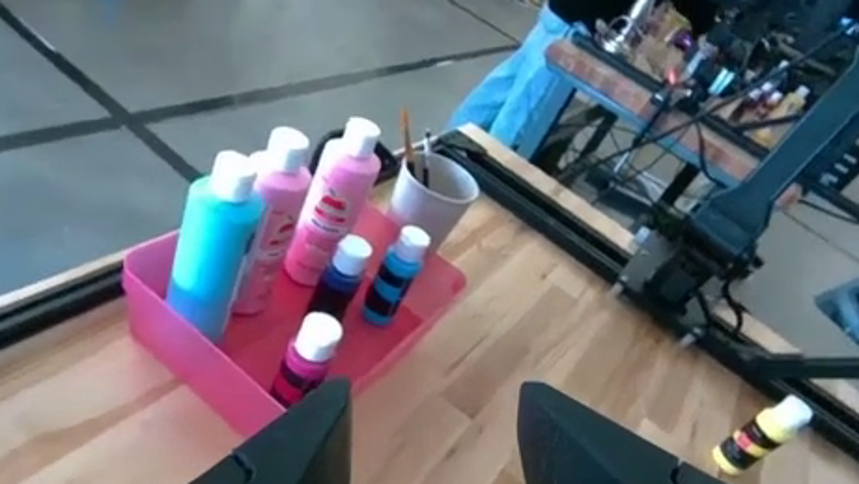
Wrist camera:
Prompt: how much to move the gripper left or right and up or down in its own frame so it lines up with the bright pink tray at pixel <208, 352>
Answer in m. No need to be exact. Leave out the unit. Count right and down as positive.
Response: [-0.13, 0.11]

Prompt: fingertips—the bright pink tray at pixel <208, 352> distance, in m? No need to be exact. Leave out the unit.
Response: 0.32

